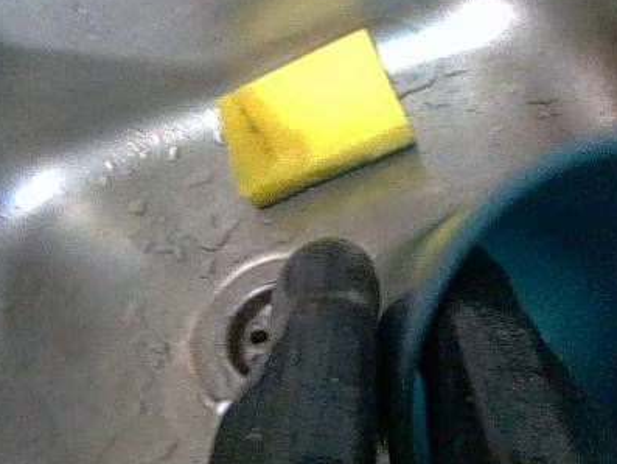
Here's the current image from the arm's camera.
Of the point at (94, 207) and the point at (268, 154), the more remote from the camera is the point at (94, 207).
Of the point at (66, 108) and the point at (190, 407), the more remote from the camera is the point at (66, 108).
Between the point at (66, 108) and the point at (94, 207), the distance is 6.1 cm.
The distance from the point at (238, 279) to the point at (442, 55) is 16.2 cm.
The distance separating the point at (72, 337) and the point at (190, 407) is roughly 8.8 cm.
